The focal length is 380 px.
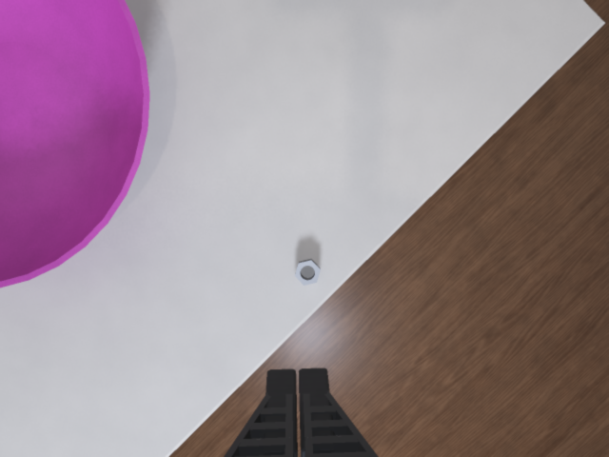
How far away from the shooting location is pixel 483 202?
1.139 m

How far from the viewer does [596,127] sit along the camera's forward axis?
1117 mm

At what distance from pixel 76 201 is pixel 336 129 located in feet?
0.484

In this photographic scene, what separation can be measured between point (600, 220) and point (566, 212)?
0.103m

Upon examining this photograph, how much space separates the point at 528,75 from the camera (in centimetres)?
21.0

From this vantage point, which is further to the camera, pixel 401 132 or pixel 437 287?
pixel 437 287

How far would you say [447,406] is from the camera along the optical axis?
118.3cm

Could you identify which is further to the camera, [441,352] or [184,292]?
[441,352]

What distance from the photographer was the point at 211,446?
1208 mm

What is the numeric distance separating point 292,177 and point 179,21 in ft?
0.348

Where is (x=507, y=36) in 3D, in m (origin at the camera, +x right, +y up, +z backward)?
(0.110, 0.104, -0.208)

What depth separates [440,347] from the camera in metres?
1.171

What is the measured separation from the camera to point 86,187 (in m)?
0.210

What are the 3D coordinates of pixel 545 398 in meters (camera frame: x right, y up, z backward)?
(0.738, -0.520, -1.174)

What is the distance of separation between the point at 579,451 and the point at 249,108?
1511mm

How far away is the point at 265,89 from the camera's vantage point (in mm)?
213
